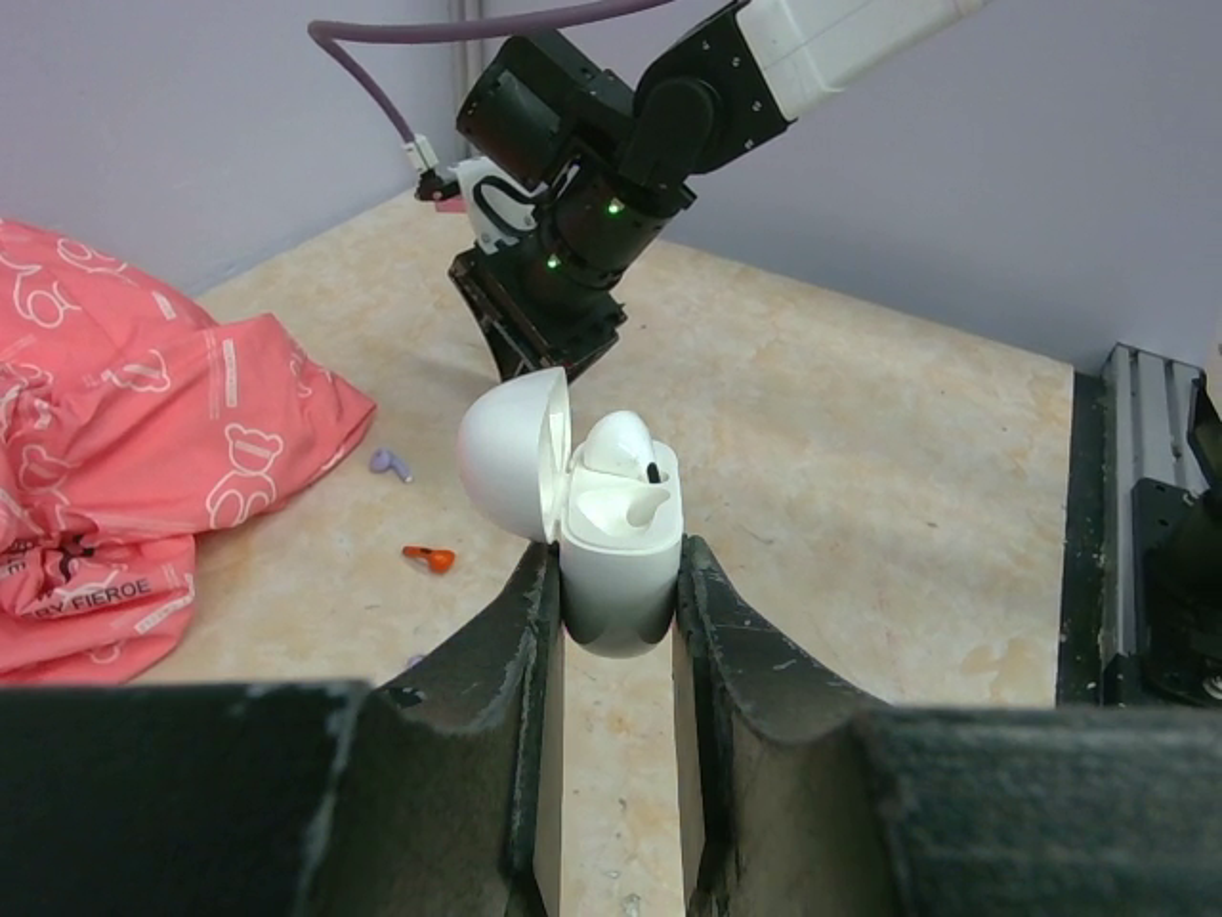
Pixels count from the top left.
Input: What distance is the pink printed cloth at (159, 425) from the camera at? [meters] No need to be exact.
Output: 0.42
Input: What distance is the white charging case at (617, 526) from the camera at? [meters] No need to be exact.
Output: 0.12
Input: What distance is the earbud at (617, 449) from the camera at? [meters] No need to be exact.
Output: 0.13
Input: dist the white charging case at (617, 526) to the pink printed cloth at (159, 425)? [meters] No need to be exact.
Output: 0.40
